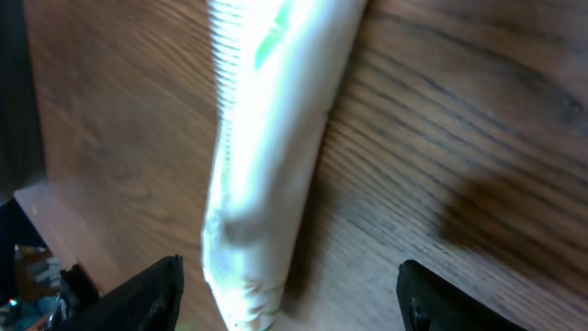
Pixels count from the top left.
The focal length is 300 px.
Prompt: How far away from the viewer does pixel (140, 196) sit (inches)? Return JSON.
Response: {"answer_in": 9.1}

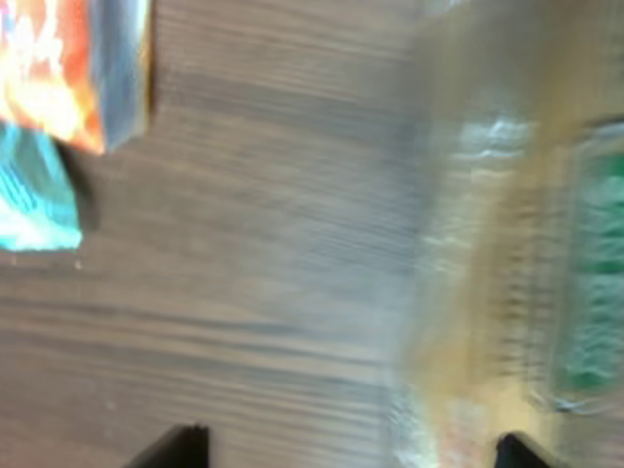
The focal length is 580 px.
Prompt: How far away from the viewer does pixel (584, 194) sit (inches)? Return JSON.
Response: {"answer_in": 6.5}

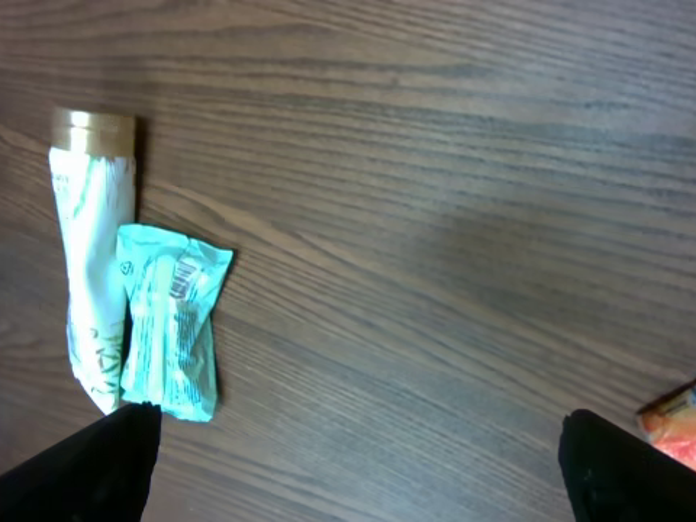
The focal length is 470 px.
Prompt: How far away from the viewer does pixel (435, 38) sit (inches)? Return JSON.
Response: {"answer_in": 9.8}

